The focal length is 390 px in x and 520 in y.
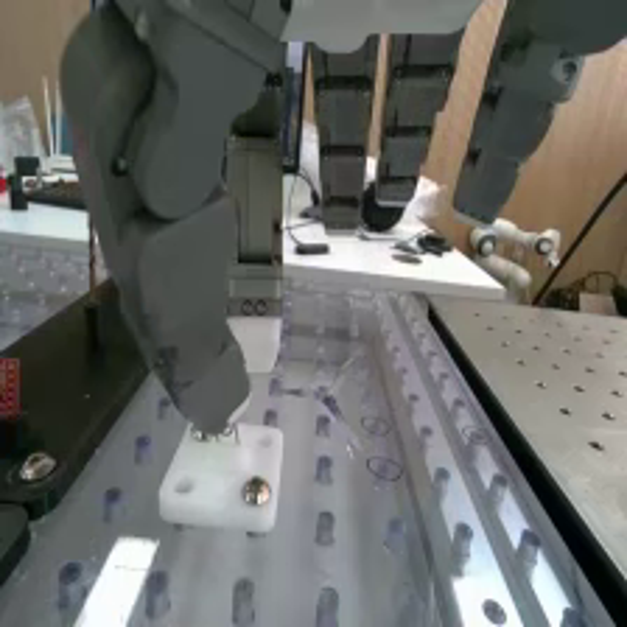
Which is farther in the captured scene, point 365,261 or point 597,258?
point 597,258

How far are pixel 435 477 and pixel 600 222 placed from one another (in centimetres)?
310.0

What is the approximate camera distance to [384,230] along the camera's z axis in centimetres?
92.3

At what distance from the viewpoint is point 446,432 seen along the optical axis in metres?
0.183

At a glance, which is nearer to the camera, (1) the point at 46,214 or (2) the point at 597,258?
(1) the point at 46,214

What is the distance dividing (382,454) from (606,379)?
188 mm

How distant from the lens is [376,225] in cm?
91.0

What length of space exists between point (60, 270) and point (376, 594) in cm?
30.9

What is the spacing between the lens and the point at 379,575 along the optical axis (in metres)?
0.119

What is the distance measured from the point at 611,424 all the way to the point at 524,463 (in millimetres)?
66

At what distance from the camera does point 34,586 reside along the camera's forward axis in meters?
0.104

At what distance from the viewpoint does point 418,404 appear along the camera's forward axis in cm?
20.0

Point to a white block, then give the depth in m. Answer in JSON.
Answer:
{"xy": [225, 480], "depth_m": 0.133}

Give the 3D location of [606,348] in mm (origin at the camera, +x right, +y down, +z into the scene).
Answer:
(227, 21, 299)

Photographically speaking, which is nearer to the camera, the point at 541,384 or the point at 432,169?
the point at 541,384

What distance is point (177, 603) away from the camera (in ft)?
0.342

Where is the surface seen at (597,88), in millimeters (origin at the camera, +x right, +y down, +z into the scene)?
(1792, -1082, 2435)

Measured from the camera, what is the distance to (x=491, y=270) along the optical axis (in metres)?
2.418
